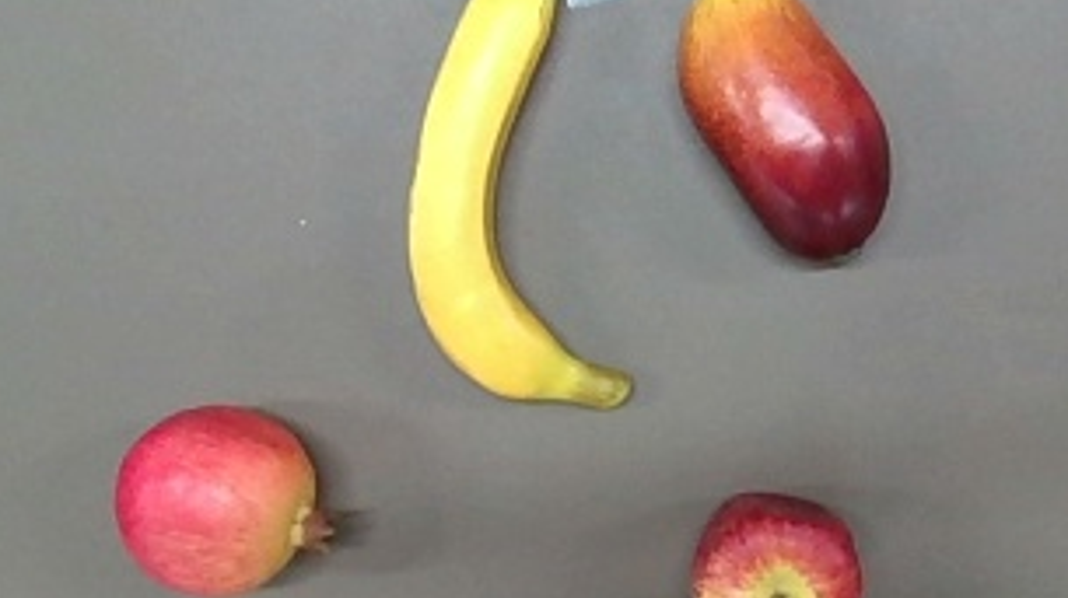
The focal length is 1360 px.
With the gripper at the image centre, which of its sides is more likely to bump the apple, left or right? right
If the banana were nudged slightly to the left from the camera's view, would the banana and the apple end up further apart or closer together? further apart
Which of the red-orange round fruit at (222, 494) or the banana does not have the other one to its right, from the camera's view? the banana
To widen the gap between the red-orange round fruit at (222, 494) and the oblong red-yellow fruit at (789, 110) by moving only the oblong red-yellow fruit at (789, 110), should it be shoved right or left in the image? right
